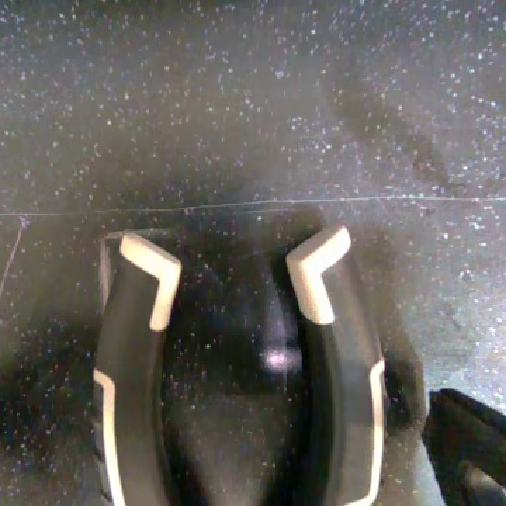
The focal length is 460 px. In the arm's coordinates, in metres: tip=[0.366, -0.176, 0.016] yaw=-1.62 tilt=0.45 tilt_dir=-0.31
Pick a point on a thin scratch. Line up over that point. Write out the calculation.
Thin scratch: at (413, 197)
Where the gripper would land: (197, 418)
Gap right in the picture ≈ 0.046 m
Gap up in the picture ≈ 0.048 m
Picture right, in the arm's axes = (cos(yaw), sin(yaw)) = (cos(-1.62), sin(-1.62)) = (-0.049, -0.999)
Picture up, in the arm's axes = (-sin(yaw), cos(yaw)) = (0.999, -0.049)
Move = gap right · picture right + gap up · picture up = 0.046 · (-0.049, -0.999) + 0.048 · (0.999, -0.049) = (0.046, -0.048) m
New position = tip + move = (0.366, -0.176) + (0.046, -0.048) = (0.412, -0.224) m
Length of the move = √(0.046² + (-0.048)²) = 0.066 m
Already lined up (within 0.02 m)? 0.066 ≥ 0.02, so no
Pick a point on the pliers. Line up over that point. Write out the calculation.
Pliers: at (125, 350)
Where the gripper would land: (197, 418)
Gap right in the picture ≈ -0.014 m
Gap up in the picture ≈ 0.018 m
Picture right, in the arm's axes = (cos(yaw), sin(yaw)) = (cos(-1.62), sin(-1.62)) = (-0.049, -0.999)
Picture up, in the arm's axes = (-sin(yaw), cos(yaw)) = (0.999, -0.049)
Move = gap right · picture right + gap up · picture up = -0.014 · (-0.049, -0.999) + 0.018 · (0.999, -0.049) = (0.019, 0.013) m
New position = tip + move = (0.366, -0.176) + (0.019, 0.013) = (0.385, -0.163) m
Length of the move = √(0.019² + 0.013²) = 0.023 m
Already lined up (within 0.02 m)? 0.023 ≥ 0.02, so no
